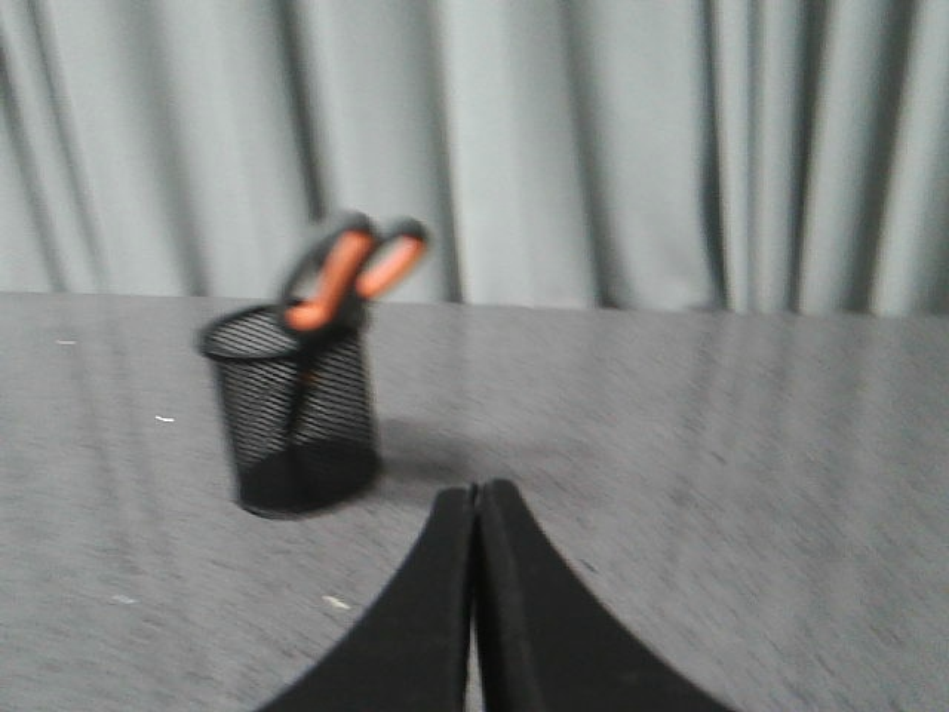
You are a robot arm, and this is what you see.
### From this photo, how wide is the bucket?
73 millimeters

